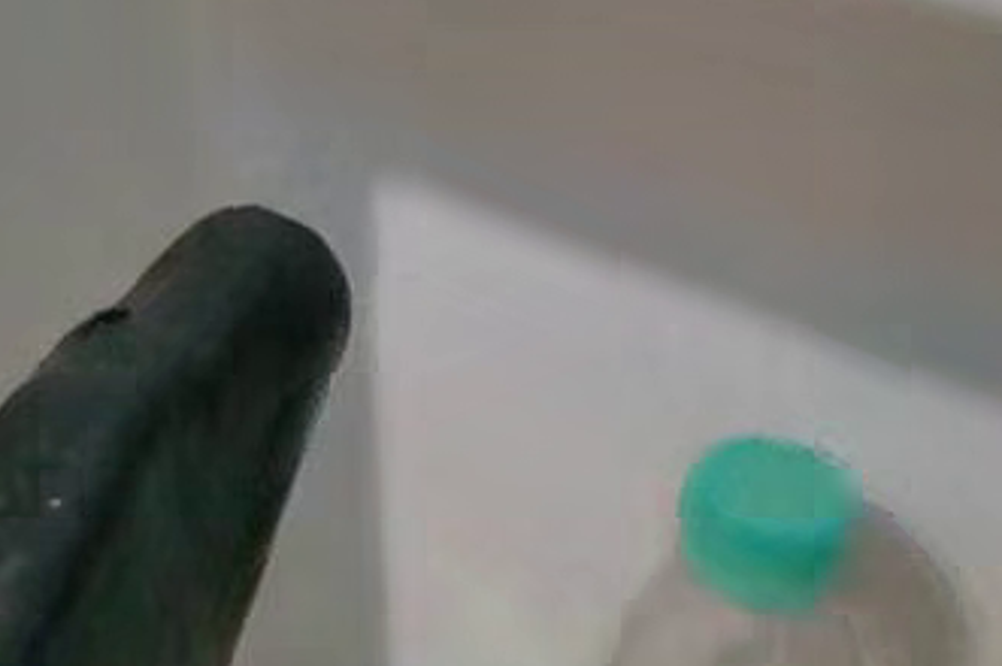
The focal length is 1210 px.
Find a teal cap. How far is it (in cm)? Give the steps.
Pixel: (764, 504)
Endpoints: (681, 495), (842, 548)
Span in pixels = sqrt((842 - 681)^2 + (548 - 495)^2) = 169 px
Actual span ≈ 2.7 cm
Depth = focal length * actual span / span in pixels = 1210 * 2.7 / 169 = 19.3 cm
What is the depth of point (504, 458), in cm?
26.5
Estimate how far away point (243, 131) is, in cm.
25.5
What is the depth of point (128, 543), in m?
0.064
